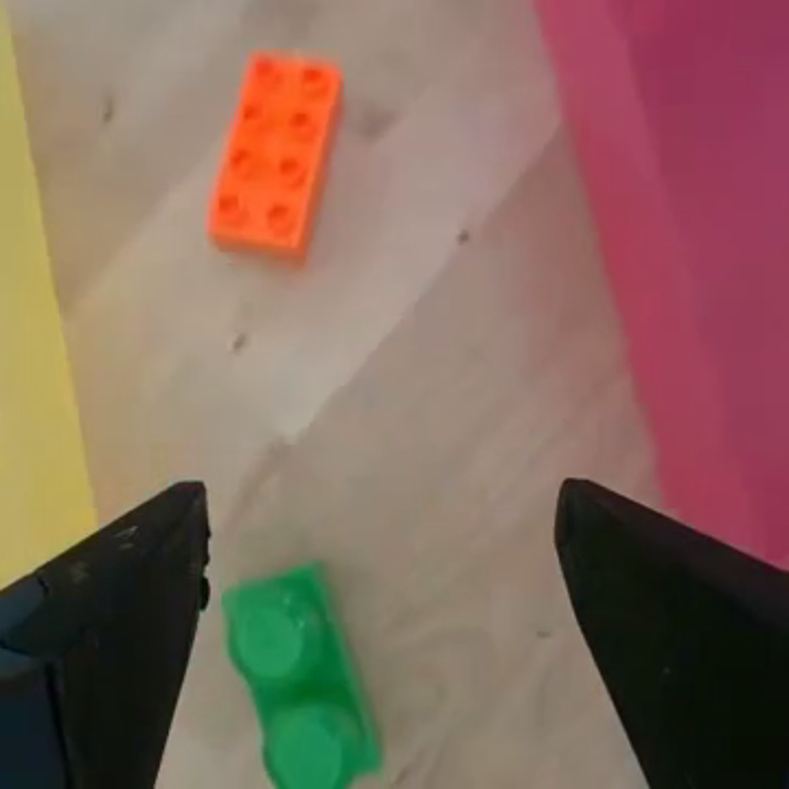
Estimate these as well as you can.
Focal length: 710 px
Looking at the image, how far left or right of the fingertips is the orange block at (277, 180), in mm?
left: 23 millimeters
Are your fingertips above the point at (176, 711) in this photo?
yes
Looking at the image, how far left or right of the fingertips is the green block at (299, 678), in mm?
left: 15 millimeters
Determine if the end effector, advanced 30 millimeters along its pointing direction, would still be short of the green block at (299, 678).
yes
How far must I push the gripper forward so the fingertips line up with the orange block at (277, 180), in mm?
143 millimeters
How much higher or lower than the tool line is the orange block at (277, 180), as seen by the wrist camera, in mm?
up: 44 millimeters
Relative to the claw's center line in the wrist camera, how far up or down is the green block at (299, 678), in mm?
down: 85 millimeters
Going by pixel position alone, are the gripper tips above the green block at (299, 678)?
yes
